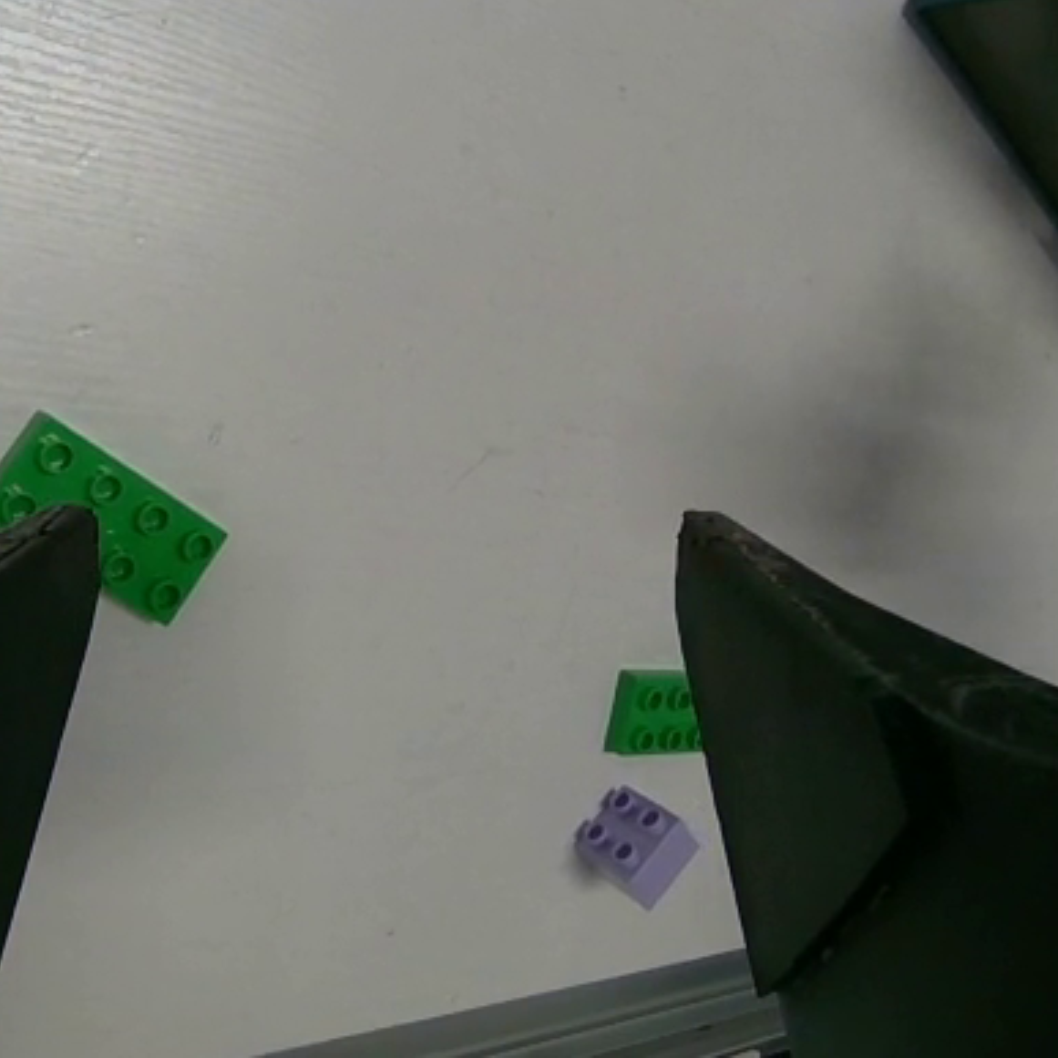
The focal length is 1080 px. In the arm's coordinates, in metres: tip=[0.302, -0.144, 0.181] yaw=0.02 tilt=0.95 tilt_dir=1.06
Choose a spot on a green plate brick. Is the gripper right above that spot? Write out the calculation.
Green plate brick: pixel (157, 545)
Spot straight below the gripper: (50, 424)
Offset right in the image ≈ 0.027 m
Offset up in the image ≈ -0.036 m
Image right, in the arm's axes = (cos(yaw), sin(yaw)) = (cos(0.02), sin(0.02)) = (1.000, 0.020)
Image up, in the arm's axes = (-sin(yaw), cos(yaw)) = (-0.020, 1.000)
Move = offset right * image right + offset up * image up = 0.027 * (1.000, 0.020) + (-0.036) * (-0.020, 1.000) = (0.028, -0.035) m
New position = tip + move = (0.302, -0.144) + (0.028, -0.035) = (0.330, -0.179) m
Length of the move = sqrt(0.028^2 + (-0.035)^2) = 0.045 m
Lined up (within 0.02 m)? 0.045 >= 0.02, so no
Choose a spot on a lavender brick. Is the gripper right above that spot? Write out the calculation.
Lavender brick: pixel (638, 840)
Spot straight below the gripper: (50, 424)
Offset right in the image ≈ 0.207 m
Offset up in the image ≈ -0.171 m
Image right, in the arm's axes = (cos(yaw), sin(yaw)) = (cos(0.02), sin(0.02)) = (1.000, 0.020)
Image up, in the arm's axes = (-sin(yaw), cos(yaw)) = (-0.020, 1.000)
Move = offset right * image right + offset up * image up = 0.207 * (1.000, 0.020) + (-0.171) * (-0.020, 1.000) = (0.210, -0.167) m
New position = tip + move = (0.302, -0.144) + (0.210, -0.167) = (0.512, -0.311) m
Length of the move = sqrt(0.210^2 + (-0.167)^2) = 0.268 m
Lined up (within 0.02 m)? 0.268 >= 0.02, so no
